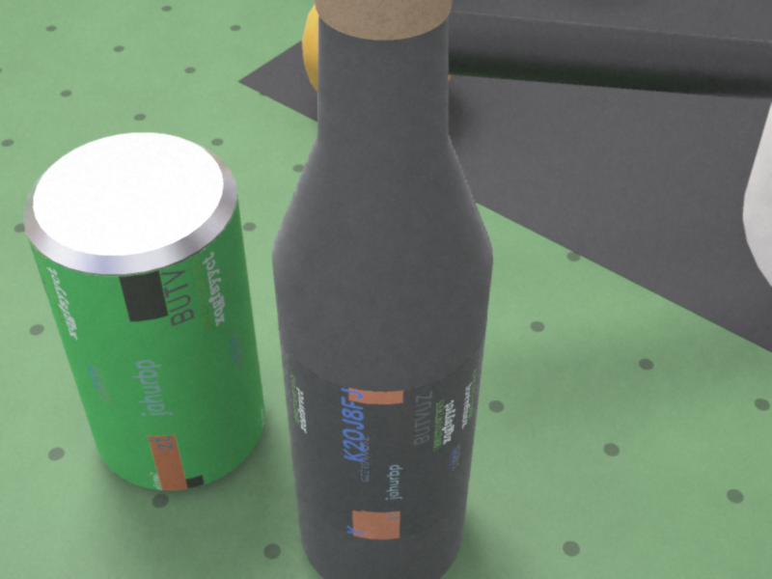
Determine the physical width of the can at pixel (152, 305). (in centimeters)
Answer:
Around 6.4 cm
What is the maximum extent of the can at pixel (152, 305)? (in centimeters)
Answer:
Around 13.2 cm
I'd like the distance from the camera to the can at pixel (152, 305). (in centimeters)
Answer:
Around 31.8 cm
